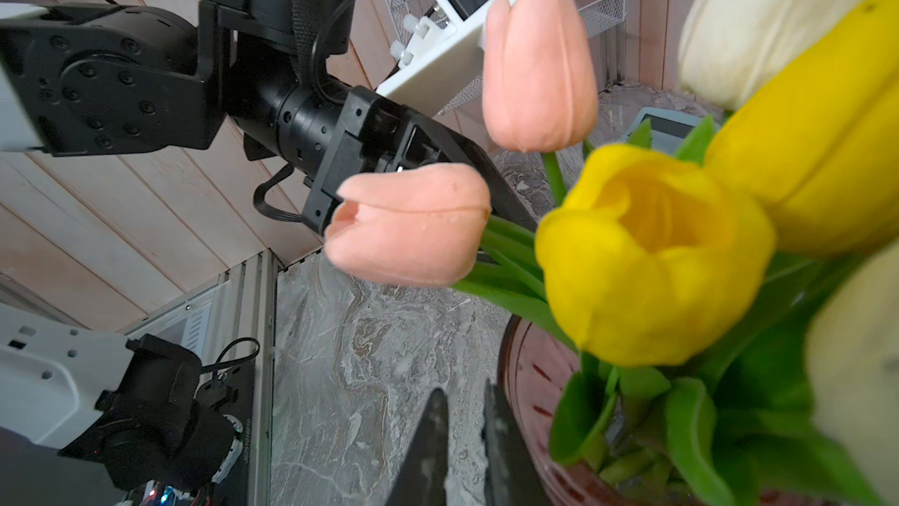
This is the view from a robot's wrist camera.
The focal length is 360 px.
To drag a selection box from the center of the yellow tulip located at x=868, y=133 to the center of the pink tulip located at x=409, y=218 in top-origin pixel coordinates, would the y displacement be positive or negative?
Positive
With pixel rows counted downward from the top edge, which has the larger row number, the yellow tulip located at x=868, y=133 or the pink tulip located at x=409, y=218?
The pink tulip
With the least rotation, the arm should get the yellow tulip located at x=868, y=133 off the edge of the image. Should the camera yaw left or right?
Left
Which direction should the pink tulip located at x=409, y=218 be nudged, right or left, to bring it sideways toward the yellow tulip located at x=868, y=133 in the picture?
Right
A robot reported the yellow tulip located at x=868, y=133 as the more distant object compared with the pink tulip located at x=409, y=218. Was that report accurate?
No
